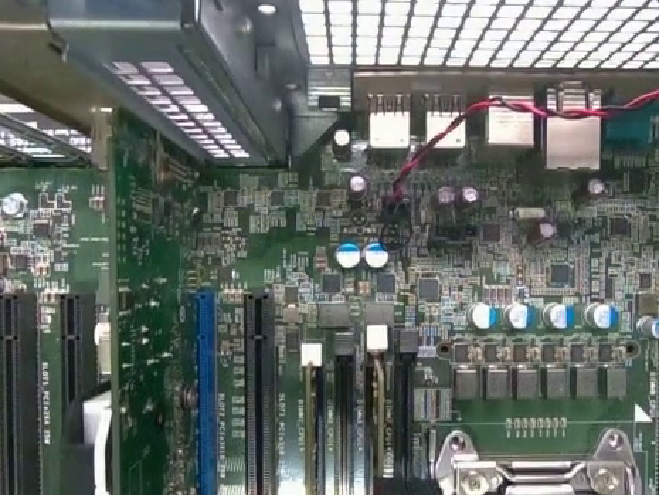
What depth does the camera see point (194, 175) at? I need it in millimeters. 184 mm.
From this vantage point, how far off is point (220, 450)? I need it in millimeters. 192 mm.
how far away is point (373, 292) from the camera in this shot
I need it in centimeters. 19.3 cm.
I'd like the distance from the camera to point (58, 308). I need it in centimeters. 18.7 cm.
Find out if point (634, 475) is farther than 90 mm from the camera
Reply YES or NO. YES.
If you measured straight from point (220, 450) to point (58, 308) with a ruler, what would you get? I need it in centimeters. 7.1 cm.
